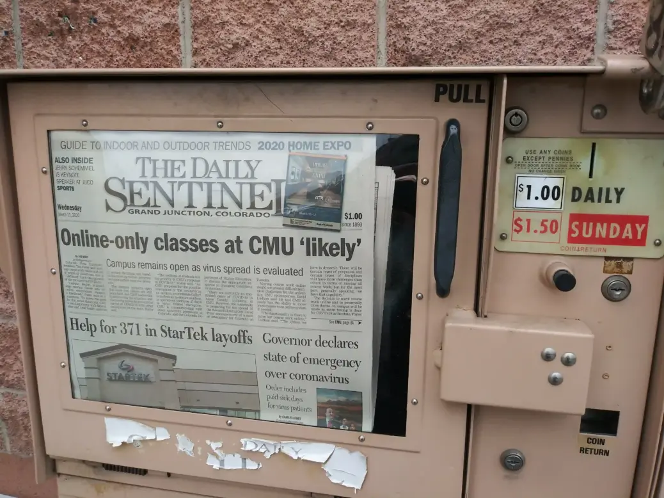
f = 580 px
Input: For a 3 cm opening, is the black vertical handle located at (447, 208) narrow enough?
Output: yes
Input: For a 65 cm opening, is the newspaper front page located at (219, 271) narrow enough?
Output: yes
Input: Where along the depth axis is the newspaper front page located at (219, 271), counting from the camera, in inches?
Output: ~21.7 in
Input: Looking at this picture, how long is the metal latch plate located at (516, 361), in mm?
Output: ~126 mm
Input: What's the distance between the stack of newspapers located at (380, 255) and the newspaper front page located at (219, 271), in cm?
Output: ~15.3 cm
